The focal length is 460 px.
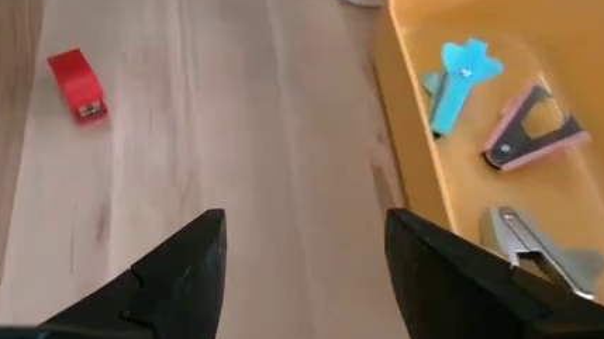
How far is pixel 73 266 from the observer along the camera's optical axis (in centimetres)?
19.6

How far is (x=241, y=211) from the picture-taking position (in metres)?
0.224

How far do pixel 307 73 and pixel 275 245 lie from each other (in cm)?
10.7

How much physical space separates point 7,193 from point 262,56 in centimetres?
15.3

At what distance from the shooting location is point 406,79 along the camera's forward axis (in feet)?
0.728

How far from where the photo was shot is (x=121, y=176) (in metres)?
0.218

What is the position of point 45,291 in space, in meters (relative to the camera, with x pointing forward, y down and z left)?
(0.190, 0.053, 0.110)

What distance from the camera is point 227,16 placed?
10.86 inches

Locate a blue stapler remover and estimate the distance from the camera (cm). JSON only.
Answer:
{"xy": [461, 78], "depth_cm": 24.2}

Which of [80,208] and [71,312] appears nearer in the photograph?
[71,312]

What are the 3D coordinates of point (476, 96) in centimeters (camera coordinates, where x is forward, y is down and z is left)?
(28.2, -4.5, -10.6)

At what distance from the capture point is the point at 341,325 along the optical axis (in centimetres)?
21.1

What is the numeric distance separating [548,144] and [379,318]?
0.134 m

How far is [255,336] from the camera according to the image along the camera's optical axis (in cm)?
20.1

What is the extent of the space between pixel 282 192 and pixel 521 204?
0.426 feet

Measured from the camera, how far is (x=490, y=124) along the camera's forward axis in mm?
274

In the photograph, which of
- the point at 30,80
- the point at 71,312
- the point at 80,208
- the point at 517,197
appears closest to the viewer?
the point at 71,312

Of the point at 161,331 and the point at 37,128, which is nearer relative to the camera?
the point at 161,331
